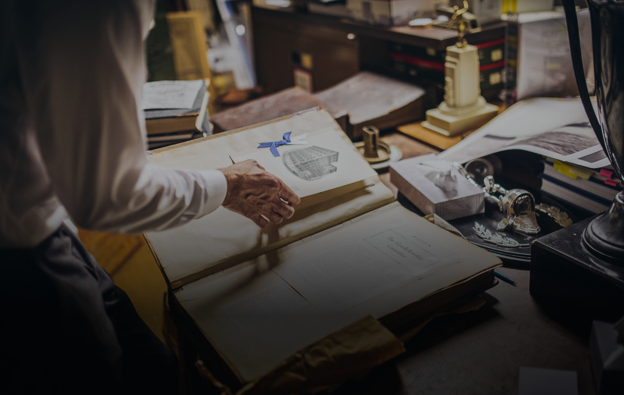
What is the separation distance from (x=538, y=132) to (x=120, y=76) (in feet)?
3.13

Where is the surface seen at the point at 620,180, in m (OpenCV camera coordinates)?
(0.57, -0.03, 0.81)

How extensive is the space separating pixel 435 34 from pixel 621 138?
944 mm

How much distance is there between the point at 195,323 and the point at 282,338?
0.47 feet

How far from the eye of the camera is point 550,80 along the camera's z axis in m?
1.31

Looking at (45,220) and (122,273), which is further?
(122,273)

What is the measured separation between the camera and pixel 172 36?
291cm

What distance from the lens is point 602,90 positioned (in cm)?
61

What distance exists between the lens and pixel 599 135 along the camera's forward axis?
0.70 metres

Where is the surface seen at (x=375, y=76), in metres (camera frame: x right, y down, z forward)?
(0.25, -0.48, 1.76)

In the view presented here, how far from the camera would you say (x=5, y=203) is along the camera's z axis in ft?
1.77

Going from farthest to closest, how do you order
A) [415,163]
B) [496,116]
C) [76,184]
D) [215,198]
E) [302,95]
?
1. [302,95]
2. [496,116]
3. [415,163]
4. [215,198]
5. [76,184]

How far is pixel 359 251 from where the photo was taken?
764mm

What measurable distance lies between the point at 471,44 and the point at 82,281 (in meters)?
1.33

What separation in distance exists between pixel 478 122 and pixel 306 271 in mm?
940

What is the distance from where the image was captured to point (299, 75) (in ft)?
8.70

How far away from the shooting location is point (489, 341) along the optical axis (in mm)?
652

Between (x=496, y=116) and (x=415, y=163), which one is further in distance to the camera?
(x=496, y=116)

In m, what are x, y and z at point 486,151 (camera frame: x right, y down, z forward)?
(0.42, -0.11, 1.05)

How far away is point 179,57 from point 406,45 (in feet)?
5.98

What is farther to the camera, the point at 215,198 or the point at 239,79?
the point at 239,79

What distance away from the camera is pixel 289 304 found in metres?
0.66

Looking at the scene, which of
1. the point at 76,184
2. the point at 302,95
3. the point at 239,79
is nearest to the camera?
the point at 76,184
